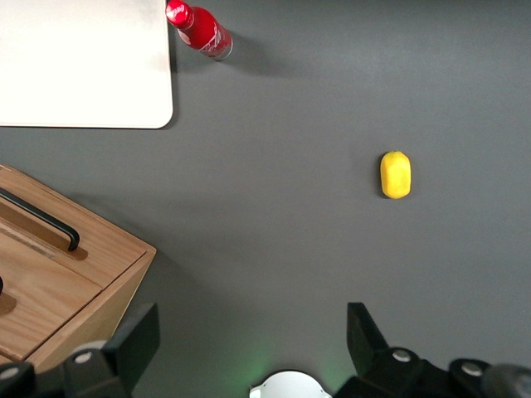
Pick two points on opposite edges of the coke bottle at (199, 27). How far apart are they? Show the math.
True size ≈ 5.3 cm
Edge pixels: (184, 42), (212, 15)
Apparent size = √((212 − 184)² + (42 − 15)²) = 39 px
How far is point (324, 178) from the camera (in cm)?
58.1
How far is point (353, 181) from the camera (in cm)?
57.9
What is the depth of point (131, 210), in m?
0.62
